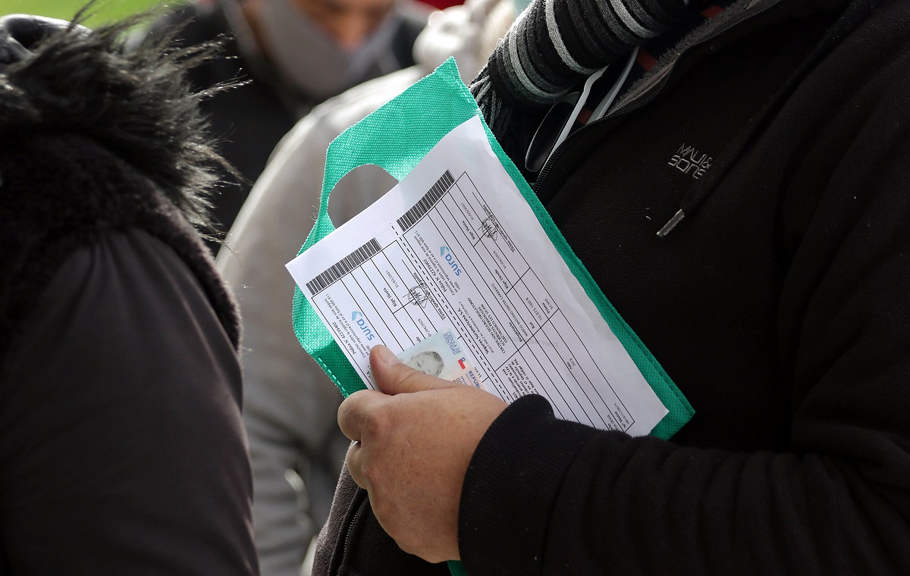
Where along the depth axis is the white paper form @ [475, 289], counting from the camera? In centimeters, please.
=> Somewhere near 70.6 centimeters.
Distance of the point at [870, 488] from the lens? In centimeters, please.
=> The depth is 59.8 centimeters.
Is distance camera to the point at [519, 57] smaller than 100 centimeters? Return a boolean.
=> True
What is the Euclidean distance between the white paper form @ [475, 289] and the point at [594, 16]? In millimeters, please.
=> I'd say 180 millimeters.
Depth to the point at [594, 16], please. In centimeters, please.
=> The depth is 72.4 centimeters.
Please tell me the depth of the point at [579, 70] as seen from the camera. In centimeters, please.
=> Estimated at 75.0 centimeters.
